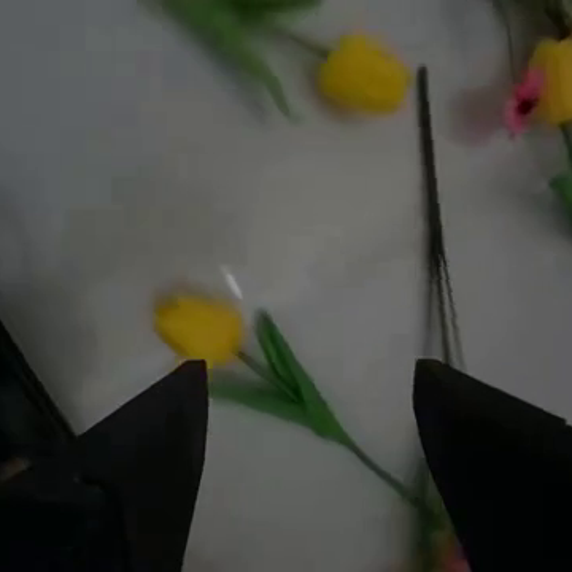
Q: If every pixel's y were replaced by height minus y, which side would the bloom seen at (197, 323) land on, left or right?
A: left
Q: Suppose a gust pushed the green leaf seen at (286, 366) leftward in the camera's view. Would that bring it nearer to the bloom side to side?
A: yes
